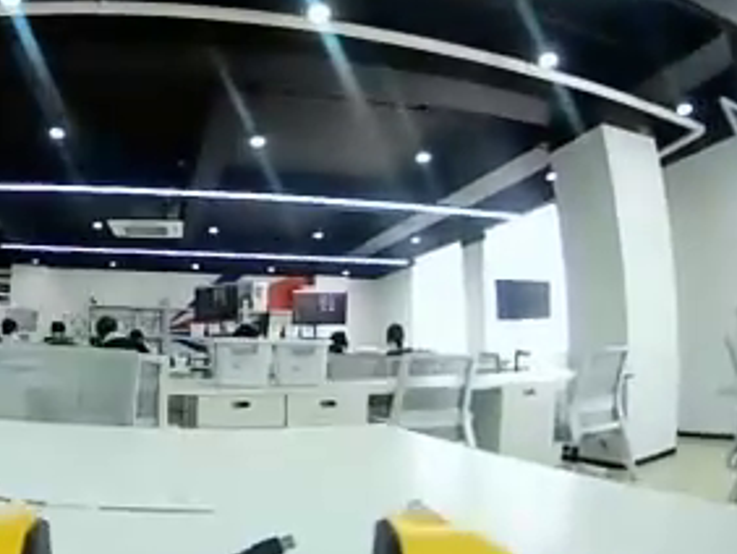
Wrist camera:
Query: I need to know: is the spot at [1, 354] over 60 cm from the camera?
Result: yes
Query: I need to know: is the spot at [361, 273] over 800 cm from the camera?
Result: no
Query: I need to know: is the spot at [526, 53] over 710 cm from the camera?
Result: no
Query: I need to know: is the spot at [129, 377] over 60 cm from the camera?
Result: yes
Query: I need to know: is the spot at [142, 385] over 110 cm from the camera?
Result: yes
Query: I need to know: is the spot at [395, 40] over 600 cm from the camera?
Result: no
